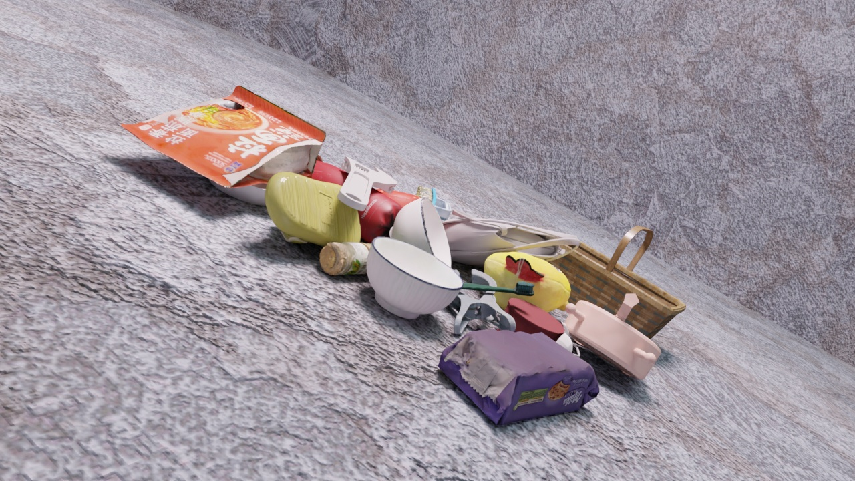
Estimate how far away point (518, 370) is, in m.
0.629
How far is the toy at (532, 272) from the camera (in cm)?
93.6
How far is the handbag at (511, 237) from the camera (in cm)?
100.7
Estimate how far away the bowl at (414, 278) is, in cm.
72.2
